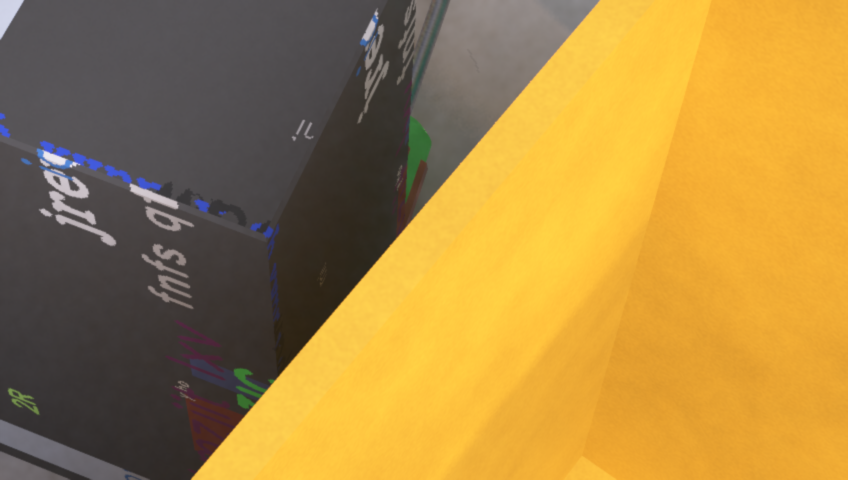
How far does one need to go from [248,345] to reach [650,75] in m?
0.096

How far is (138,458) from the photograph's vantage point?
1.445 ft

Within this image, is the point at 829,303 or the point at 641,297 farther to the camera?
the point at 641,297

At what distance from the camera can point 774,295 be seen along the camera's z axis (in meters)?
0.364

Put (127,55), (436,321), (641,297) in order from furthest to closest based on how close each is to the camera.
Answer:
(641,297) > (127,55) > (436,321)

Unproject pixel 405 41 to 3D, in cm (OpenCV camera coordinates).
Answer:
(-0.3, -3.6, 36.9)

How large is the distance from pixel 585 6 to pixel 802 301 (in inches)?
7.75

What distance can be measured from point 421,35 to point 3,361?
0.503 feet

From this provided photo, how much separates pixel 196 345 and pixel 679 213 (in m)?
0.091

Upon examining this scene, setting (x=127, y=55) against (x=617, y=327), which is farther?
(x=617, y=327)

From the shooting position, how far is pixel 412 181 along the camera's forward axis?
0.498 metres

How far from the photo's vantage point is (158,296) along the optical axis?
357mm

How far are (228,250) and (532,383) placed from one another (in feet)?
0.227

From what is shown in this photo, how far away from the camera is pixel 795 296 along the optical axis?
360mm

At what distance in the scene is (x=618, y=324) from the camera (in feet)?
1.354

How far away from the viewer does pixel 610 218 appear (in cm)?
34.1

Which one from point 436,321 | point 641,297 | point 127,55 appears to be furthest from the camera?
point 641,297

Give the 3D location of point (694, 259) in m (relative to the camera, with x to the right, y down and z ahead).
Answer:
(0.050, 0.004, 0.373)

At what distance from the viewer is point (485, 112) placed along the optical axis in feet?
1.722

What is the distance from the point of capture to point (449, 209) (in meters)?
0.262

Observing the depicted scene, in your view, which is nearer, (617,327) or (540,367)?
(540,367)

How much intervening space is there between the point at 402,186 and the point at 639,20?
151mm

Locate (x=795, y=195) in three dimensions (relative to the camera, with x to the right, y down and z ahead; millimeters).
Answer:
(61, -7, 335)
